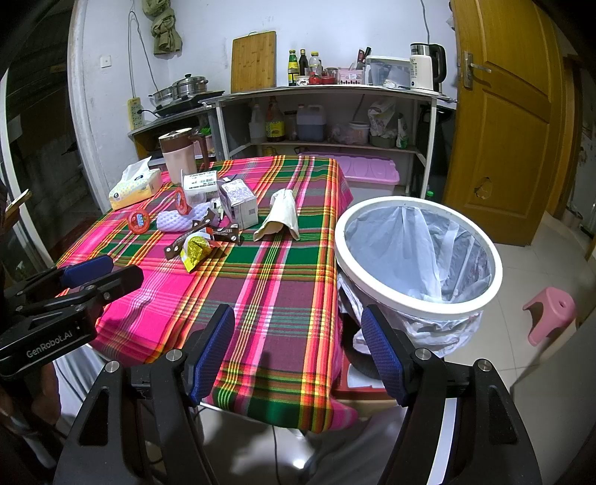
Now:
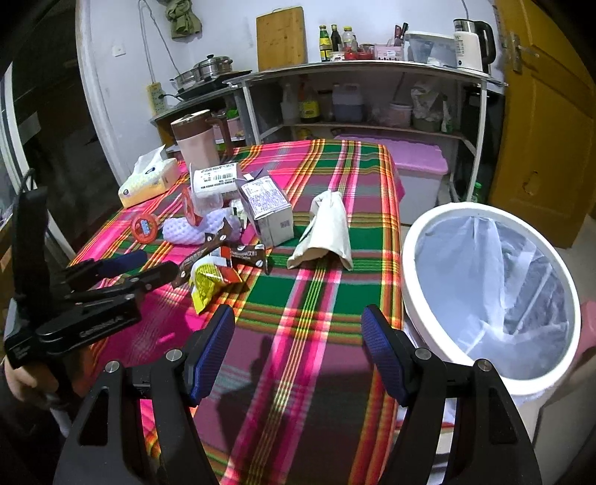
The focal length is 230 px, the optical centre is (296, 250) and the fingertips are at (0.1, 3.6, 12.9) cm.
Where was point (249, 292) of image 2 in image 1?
[227, 257]
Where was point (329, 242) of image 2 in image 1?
[281, 218]
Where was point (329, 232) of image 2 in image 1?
[282, 213]
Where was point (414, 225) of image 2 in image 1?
[347, 211]
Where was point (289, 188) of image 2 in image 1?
[255, 192]
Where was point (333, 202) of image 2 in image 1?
[286, 195]
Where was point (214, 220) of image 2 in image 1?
[199, 210]
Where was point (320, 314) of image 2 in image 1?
[276, 265]
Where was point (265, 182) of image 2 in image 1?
[239, 183]
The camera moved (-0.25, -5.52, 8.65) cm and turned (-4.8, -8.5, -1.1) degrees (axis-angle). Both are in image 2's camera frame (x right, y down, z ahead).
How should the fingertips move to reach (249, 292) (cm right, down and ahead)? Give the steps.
Match in image 1: (227, 257)
Lens distortion: small
Corrected for the turn = (227, 257) rotated by (4.8, 8.5, 1.1) degrees = (263, 237)
Parallax in y = 237 − 292 = -55 px
Pixels from centre = 237 − 250 = -13 px
Depth = (focal length × move down − pixels from centre × move ahead) / parallax = (230 × (-5.52) − (-13) × 8.65) / (-55) = (-1269.6 − (-112.45)) / (-55) = -1157.15 / (-55) = 21.0 cm
Right of the camera = (x − centre x) × depth / focal length = (249 − 296) × 21.0 / 230 = -4.3 cm
Down from the camera = (y − centre y) × depth / focal length = (292 − 250) × 21.0 / 230 = 3.8 cm
From the fingertips = (right, down, depth) − fingertips = (-4.3, 3.8, 21.0) − (0.1, 3.6, 12.9) = (-4.4, 0.2, 8.1) cm
Would closing now pinch that exact spot? no
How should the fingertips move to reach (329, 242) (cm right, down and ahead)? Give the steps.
Match in image 1: (281, 218)
Lens distortion: small
Corrected for the turn = (281, 218) rotated by (4.8, 8.5, 1.1) degrees = (316, 198)
Parallax in y = 198 − 242 = -44 px
Pixels from centre = 198 − 250 = -52 px
Depth = (focal length × move down − pixels from centre × move ahead) / parallax = (230 × (-5.52) − (-52) × 8.65) / (-44) = (-1269.6 − (-449.8)) / (-44) = -819.8 / (-44) = 18.6 cm
Right of the camera = (x − centre x) × depth / focal length = (329 − 296) × 18.6 / 230 = 2.7 cm
Down from the camera = (y − centre y) × depth / focal length = (242 − 250) × 18.6 / 230 = -0.6 cm
From the fingertips = (right, down, depth) − fingertips = (2.7, -0.6, 18.6) − (0.1, 3.6, 12.9) = (2.6, -4.2, 5.7) cm
Would closing now pinch that exact spot? no
